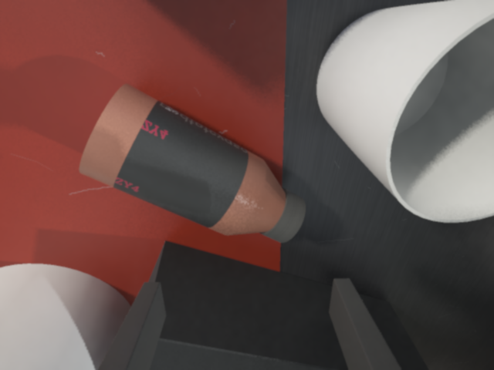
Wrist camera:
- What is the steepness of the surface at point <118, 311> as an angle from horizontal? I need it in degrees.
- Around 87°
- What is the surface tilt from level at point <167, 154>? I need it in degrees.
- Around 33°
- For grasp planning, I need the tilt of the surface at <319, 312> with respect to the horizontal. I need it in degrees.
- Around 90°
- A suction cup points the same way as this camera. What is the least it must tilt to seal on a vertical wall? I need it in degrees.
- Around 59°
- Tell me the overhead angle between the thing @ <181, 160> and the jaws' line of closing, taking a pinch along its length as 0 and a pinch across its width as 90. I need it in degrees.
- Around 33°
